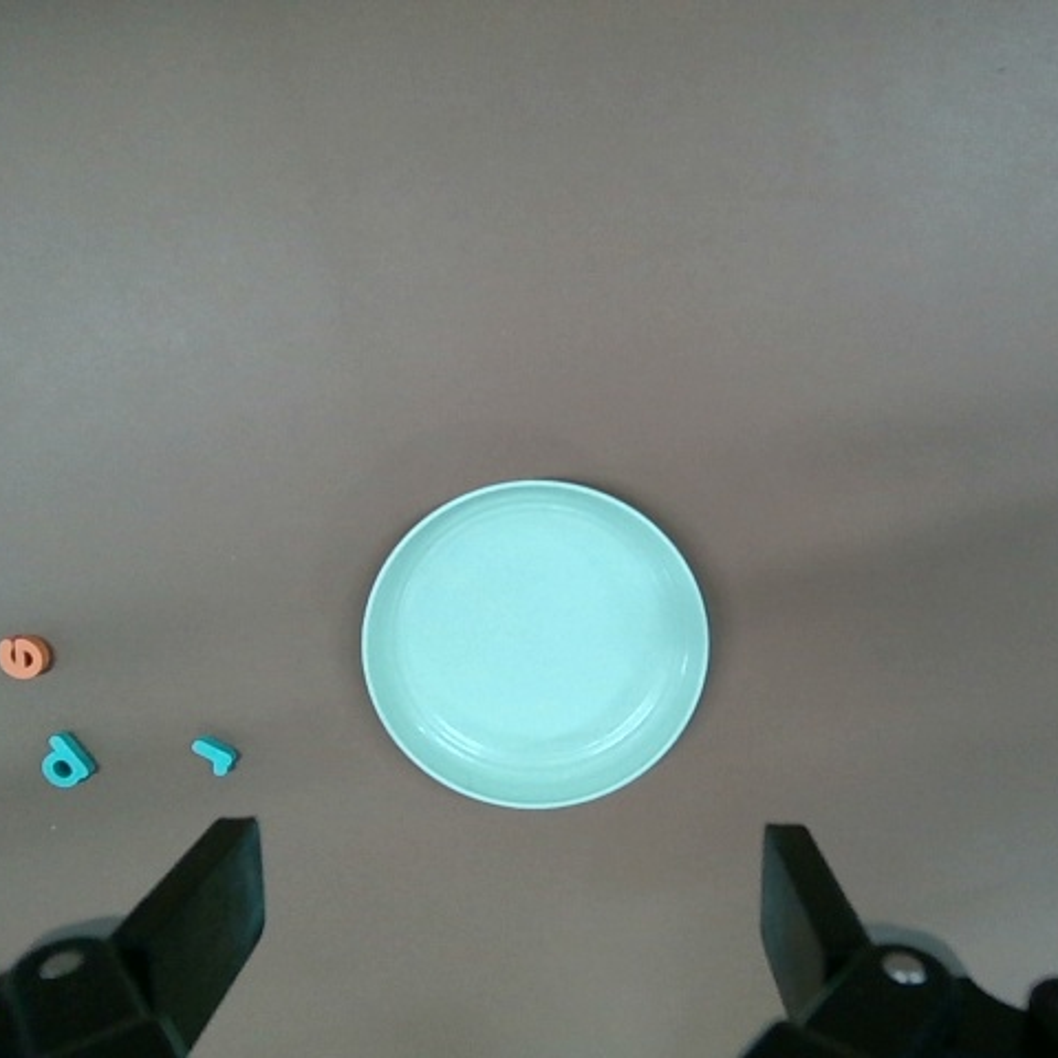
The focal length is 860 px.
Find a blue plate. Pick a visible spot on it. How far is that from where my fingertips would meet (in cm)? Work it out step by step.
Where the fingertips would meet: pixel (520, 843), depth ≈ 16.4 cm
Blue plate: pixel (534, 644), depth ≈ 51.0 cm
Ahead = object depth - fingertip depth = 51.0 - 16.4 = 34.6 cm
Right of the fingertips ≈ -1.4 cm
Down from the fingertips ≈ 0.7 cm
Straight-line distance = √(ahead² + right² + down²) = √(34.6² + (-1.4)² + 0.7²) = 34.6 cm
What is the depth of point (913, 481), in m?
0.499
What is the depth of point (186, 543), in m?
0.495
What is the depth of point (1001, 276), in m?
0.475
